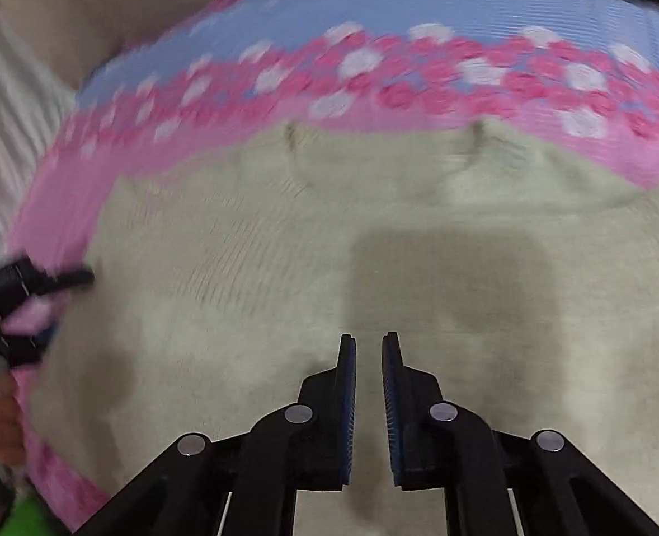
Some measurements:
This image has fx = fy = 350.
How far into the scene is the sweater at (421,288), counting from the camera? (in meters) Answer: Approx. 0.198 m.
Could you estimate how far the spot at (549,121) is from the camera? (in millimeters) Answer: Approx. 204 mm.
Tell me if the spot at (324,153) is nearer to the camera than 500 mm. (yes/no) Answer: Yes.
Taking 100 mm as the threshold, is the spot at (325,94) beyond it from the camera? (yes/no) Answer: Yes.
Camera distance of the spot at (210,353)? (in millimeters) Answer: Approx. 226 mm.
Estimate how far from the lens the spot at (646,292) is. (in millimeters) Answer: Approx. 149 mm.
